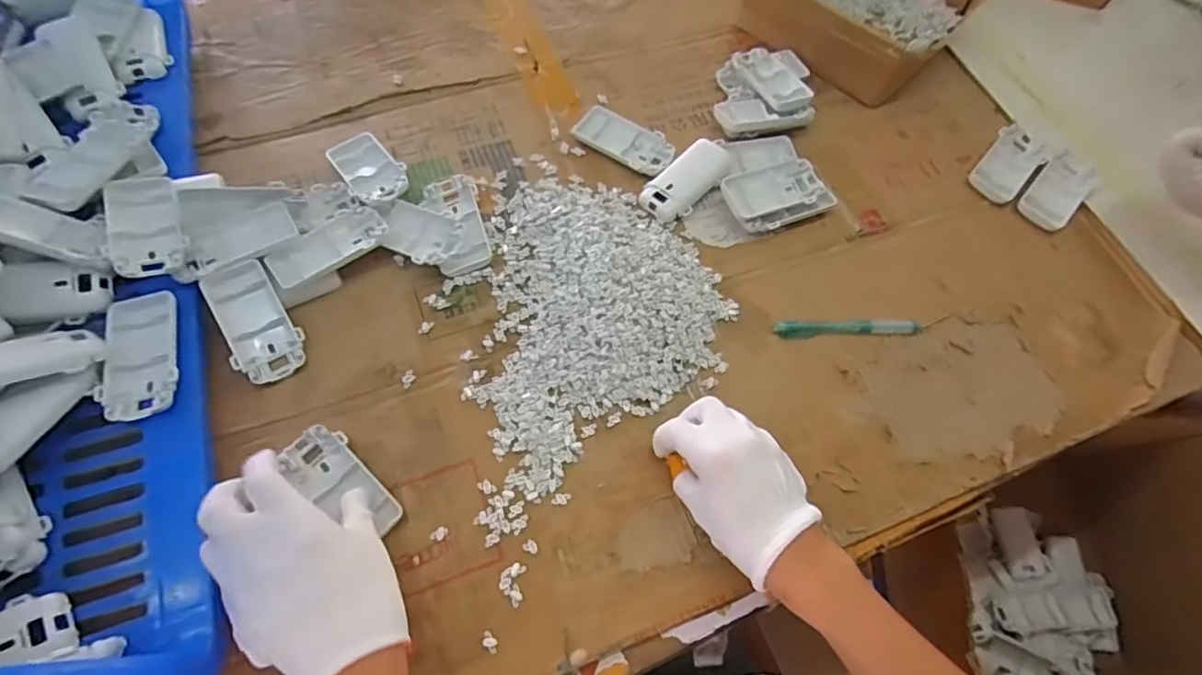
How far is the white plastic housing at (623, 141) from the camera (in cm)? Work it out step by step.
Edge pixels: (582, 117), (669, 163)
True size ~ 9.8 cm
Size in the image = sqrt((669 - 582)**2 + (163 - 117)**2) = 98 px
Focal length ~ 590 px
Distance from the camera = focal length * true size / size in the image = 590 * 9.8 / 98 = 59.0 cm
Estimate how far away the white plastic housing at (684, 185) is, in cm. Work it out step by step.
Edge pixels: (650, 213), (725, 148)
True size ~ 9.4 cm
Size in the image = sqrt((725 - 650)**2 + (213 - 148)**2) = 99 px
Distance from the camera = focal length * true size / size in the image = 590 * 9.4 / 99 = 56.0 cm
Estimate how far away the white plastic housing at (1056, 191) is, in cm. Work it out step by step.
Edge pixels: (1078, 159), (1031, 222)
True size ~ 7.8 cm
Size in the image = sqrt((1078 - 1031)**2 + (222 - 159)**2) = 79 px
Distance from the camera = focal length * true size / size in the image = 590 * 7.8 / 79 = 58.3 cm
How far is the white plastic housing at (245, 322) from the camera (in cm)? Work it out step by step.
Edge pixels: (231, 265), (278, 381)
True size ~ 9.9 cm
Size in the image = sqrt((278 - 231)**2 + (381 - 265)**2) = 125 px
Distance from the camera = focal length * true size / size in the image = 590 * 9.9 / 125 = 46.7 cm
